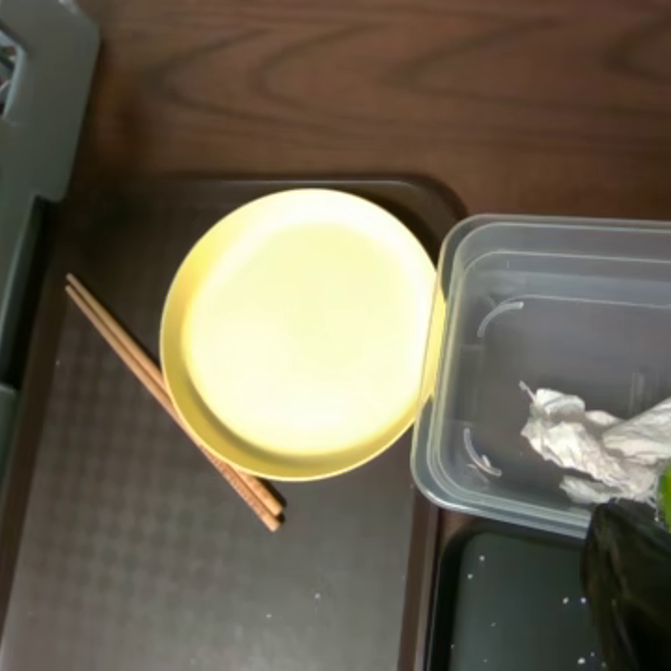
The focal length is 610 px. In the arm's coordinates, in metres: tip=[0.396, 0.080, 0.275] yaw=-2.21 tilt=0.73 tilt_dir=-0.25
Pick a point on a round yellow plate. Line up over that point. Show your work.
Round yellow plate: at (295, 319)
Where the gripper would land: (430, 500)
Gap right in the image ≈ -0.082 m
Gap up in the image ≈ 0.115 m
Image right, in the arm's axes = (cos(yaw), sin(yaw)) = (cos(-2.21), sin(-2.21)) = (-0.597, -0.803)
Image up, in the arm's axes = (-sin(yaw), cos(yaw)) = (0.803, -0.597)
Move = gap right * image right + gap up * image up = -0.082 * (-0.597, -0.803) + 0.115 * (0.803, -0.597) = (0.141, -0.003) m
Target = tip + move = (0.396, 0.080) + (0.141, -0.003) = (0.537, 0.077) m
Length of the move = sqrt(0.141^2 + (-0.003)^2) = 0.141 m
Lined up to begin with (within 0.02 m)? 0.141 >= 0.02, so no
